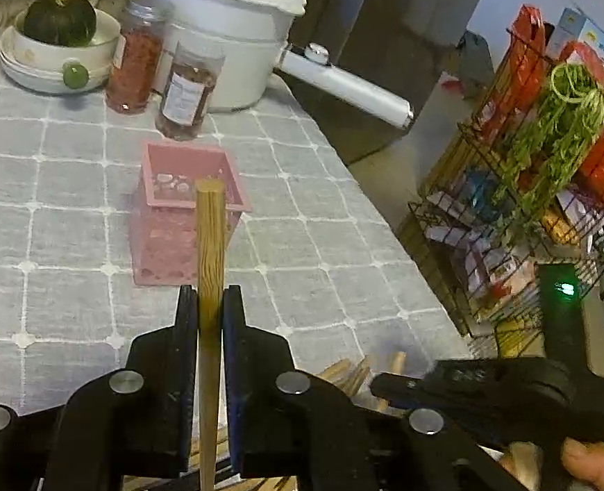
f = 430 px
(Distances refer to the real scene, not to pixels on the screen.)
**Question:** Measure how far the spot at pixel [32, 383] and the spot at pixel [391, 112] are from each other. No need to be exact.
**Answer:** Best guess: 55 centimeters.

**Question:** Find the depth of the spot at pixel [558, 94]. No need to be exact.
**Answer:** I'd say 43 centimeters.

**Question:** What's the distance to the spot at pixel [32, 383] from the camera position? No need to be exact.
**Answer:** The spot at pixel [32, 383] sits about 25 centimeters away.

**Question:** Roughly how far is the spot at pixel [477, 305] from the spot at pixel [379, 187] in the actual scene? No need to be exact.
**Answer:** I'd say 67 centimeters.

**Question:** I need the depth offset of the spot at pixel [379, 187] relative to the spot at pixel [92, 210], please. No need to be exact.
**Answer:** Around 89 centimeters deeper.

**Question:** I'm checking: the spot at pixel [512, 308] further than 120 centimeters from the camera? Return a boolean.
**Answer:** False

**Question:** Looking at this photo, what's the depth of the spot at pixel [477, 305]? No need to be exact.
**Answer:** I'd estimate 65 centimeters.

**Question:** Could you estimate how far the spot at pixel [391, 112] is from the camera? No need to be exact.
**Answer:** Maybe 59 centimeters.

